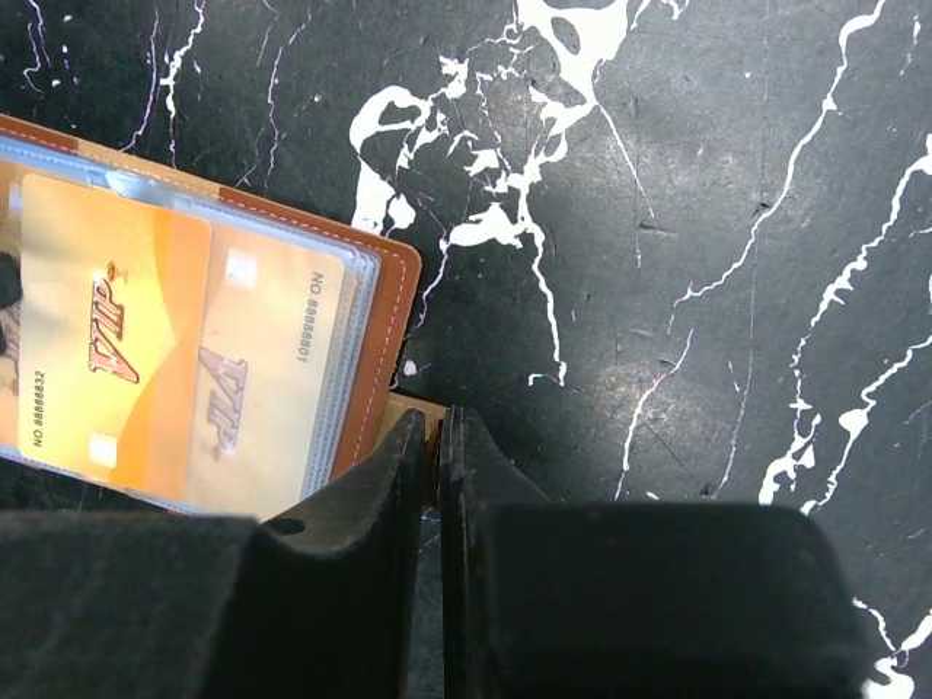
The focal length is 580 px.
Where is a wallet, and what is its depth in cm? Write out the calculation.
Pixel: (206, 331)
Edges: (23, 292), (385, 402)
Span in pixels = √((385 - 23)² + (402 - 292)²) = 378 px
True span ≈ 10.5 cm
Distance from the camera = focal length · true span / span in pixels = 580 · 10.5 / 378 = 16.1 cm
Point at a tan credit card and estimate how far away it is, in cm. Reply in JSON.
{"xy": [114, 265], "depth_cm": 15.2}
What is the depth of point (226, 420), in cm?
16.2
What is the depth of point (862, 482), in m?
0.16
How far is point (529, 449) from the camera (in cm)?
16.7
